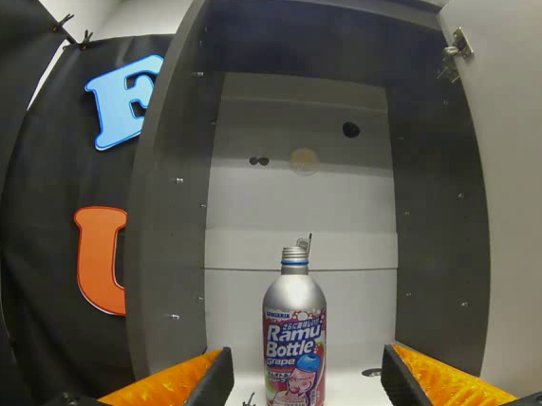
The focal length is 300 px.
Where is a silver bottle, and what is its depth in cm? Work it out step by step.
Position in the image: (292, 306)
Edge pixels: (262, 326), (326, 326)
Apparent span = 326 - 262 = 64 px
True span ≈ 5.7 cm
Distance = focal length * true span / apparent span = 300 * 5.7 / 64 = 26.7 cm
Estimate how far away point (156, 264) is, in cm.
23.2
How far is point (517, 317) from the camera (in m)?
0.231
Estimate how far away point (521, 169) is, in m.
0.240
